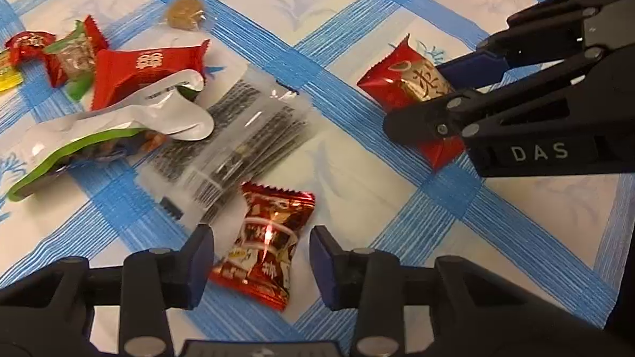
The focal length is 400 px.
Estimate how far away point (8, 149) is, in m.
0.21
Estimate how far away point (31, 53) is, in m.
0.24
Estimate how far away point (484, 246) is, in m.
0.17
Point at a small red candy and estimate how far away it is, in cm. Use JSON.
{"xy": [266, 236], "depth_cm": 16.1}
